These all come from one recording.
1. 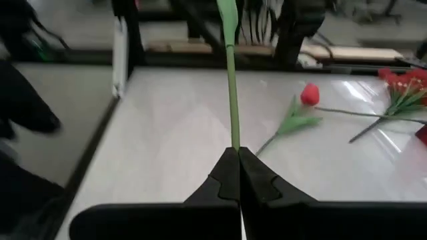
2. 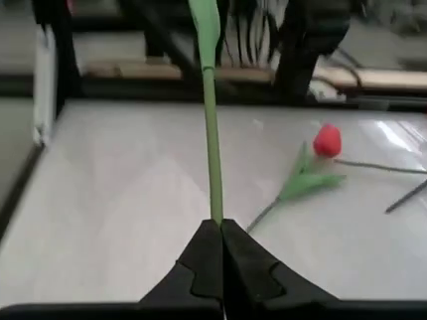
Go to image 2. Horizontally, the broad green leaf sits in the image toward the right.
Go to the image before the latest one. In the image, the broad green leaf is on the right.
